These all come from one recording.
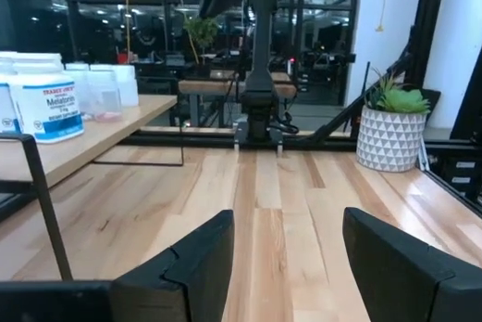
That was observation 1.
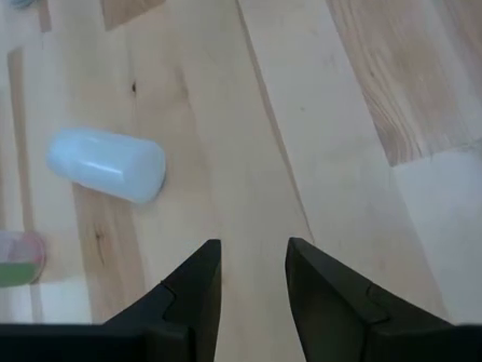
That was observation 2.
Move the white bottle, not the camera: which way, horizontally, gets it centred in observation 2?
right
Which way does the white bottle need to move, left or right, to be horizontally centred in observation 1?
right
